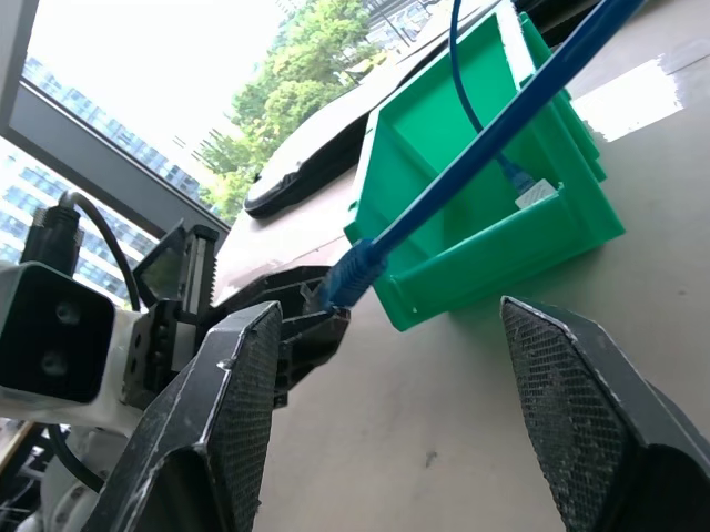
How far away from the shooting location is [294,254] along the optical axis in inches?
19.90

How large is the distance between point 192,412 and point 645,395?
0.066 m

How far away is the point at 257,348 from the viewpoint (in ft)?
0.276

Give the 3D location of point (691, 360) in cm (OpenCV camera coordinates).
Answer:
(12.2, 3.4, 15.5)

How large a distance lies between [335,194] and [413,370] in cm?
31.6

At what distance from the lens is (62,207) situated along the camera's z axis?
0.610ft

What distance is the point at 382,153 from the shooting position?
300 mm

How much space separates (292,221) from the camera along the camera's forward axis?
588mm

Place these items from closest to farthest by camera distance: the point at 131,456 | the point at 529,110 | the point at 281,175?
the point at 131,456
the point at 529,110
the point at 281,175

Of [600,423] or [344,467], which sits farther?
[344,467]

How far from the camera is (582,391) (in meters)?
0.068

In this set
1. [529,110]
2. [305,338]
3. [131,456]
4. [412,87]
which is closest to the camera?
[131,456]

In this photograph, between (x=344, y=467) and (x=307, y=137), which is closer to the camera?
(x=344, y=467)

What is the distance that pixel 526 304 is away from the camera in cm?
9.2

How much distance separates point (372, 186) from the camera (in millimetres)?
272

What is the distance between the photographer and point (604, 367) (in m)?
0.067

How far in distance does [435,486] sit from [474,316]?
92mm

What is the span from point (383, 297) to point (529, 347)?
0.151 metres

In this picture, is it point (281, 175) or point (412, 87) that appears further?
point (281, 175)

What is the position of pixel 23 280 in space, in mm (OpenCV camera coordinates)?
(-115, 5, 152)

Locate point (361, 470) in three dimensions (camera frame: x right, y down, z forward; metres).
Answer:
(0.006, 0.111, 0.236)

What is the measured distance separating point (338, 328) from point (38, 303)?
0.356 ft

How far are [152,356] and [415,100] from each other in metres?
0.245
